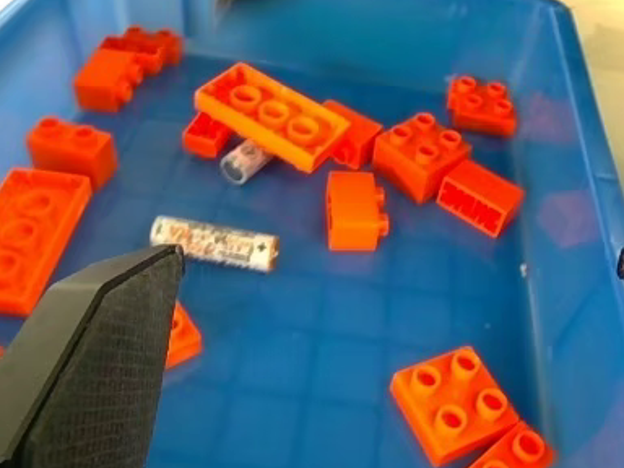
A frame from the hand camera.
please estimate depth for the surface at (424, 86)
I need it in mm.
332 millimeters
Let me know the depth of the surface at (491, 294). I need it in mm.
242 millimeters
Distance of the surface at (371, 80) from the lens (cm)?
33.5 centimeters
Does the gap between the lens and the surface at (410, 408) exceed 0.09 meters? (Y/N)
Y
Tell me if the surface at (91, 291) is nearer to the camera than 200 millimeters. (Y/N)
Y
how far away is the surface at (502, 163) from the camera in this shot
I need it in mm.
293 millimeters
